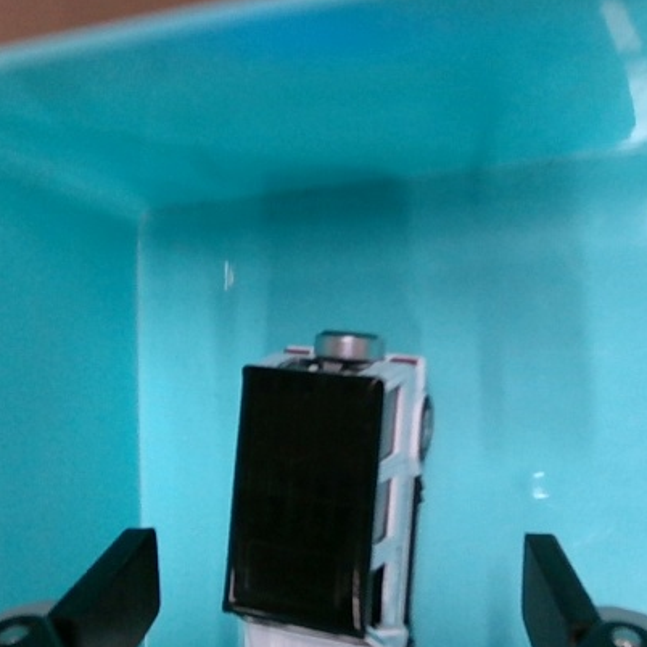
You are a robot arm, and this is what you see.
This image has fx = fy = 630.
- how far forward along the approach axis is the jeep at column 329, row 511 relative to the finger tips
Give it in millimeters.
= 10
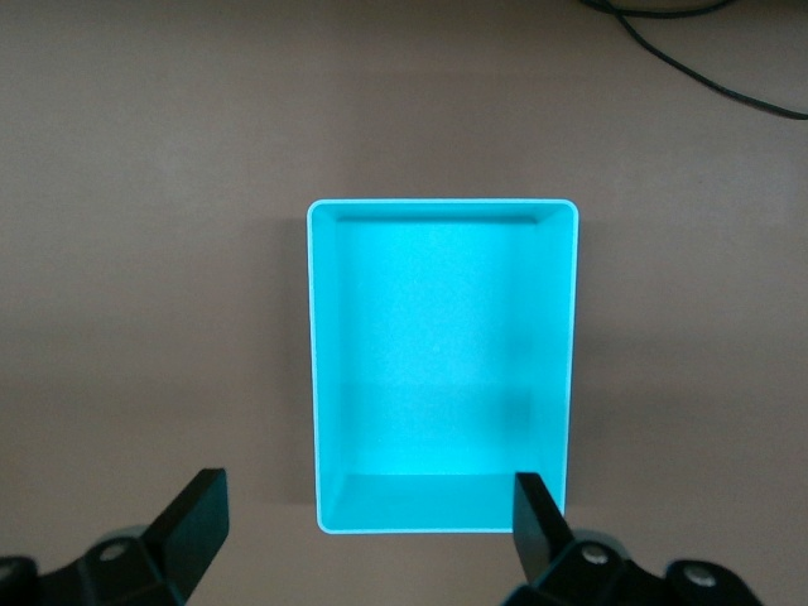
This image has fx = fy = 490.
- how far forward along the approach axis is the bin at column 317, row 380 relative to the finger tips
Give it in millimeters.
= 293
